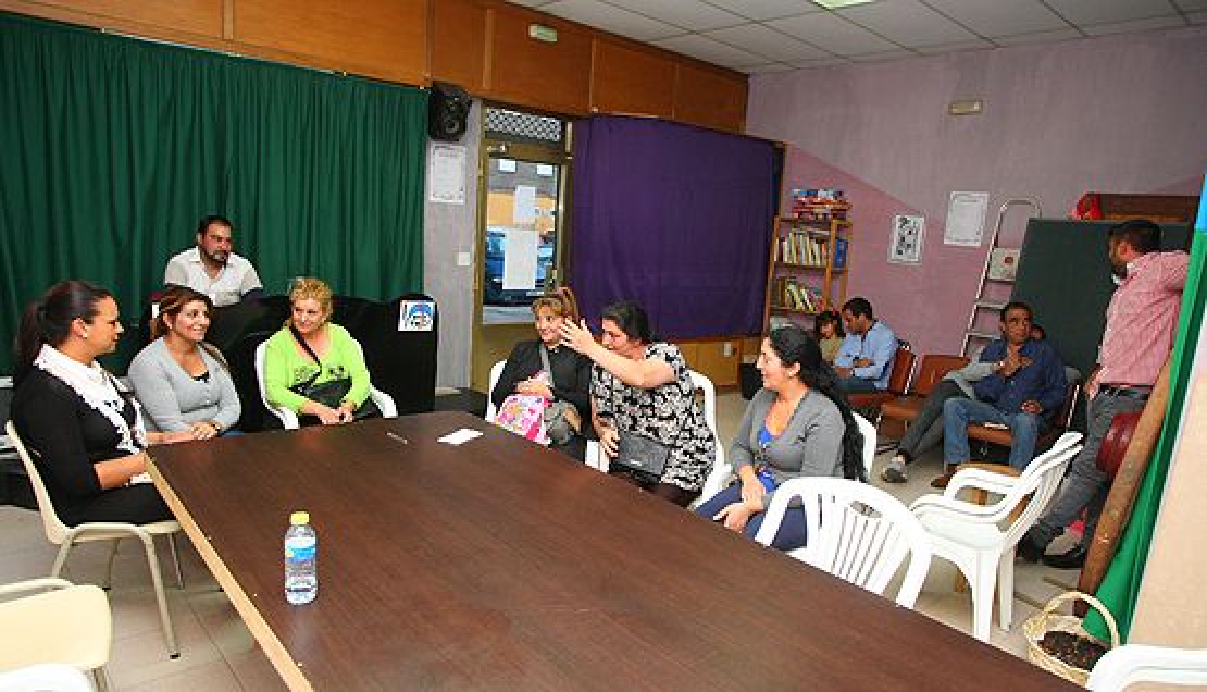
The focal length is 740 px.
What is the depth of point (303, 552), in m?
1.447
